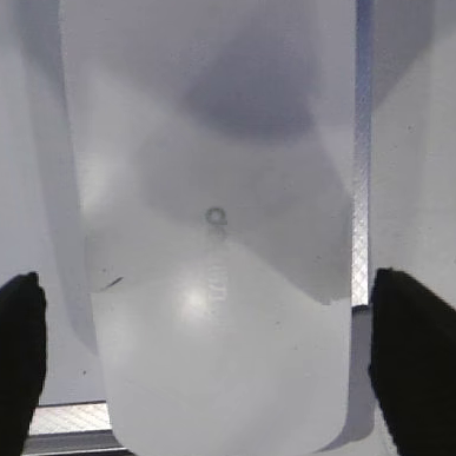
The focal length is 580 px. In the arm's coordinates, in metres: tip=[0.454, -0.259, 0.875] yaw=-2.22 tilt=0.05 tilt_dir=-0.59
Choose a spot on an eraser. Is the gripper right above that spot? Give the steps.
Eraser: at (210, 185)
Going straight down, the gripper lands at: (204, 276)
Gap right in the image ≈ 0.001 m
Gap up in the image ≈ 0.022 m
Image right, in the arm's axes = (cos(yaw), sin(yaw)) = (cos(-2.22), sin(-2.22)) = (-0.605, -0.797)
Image up, in the arm's axes = (-sin(yaw), cos(yaw)) = (0.797, -0.605)
Move = gap right · image right + gap up · image up = 0.001 · (-0.605, -0.797) + 0.022 · (0.797, -0.605) = (0.017, -0.014) m
Goal = tip + move = (0.454, -0.259) + (0.017, -0.014) = (0.471, -0.273) m
Distance to move = √(0.017² + (-0.014)²) = 0.022 m
Lined up (within 0.02 m)? 0.022 ≥ 0.02, so no
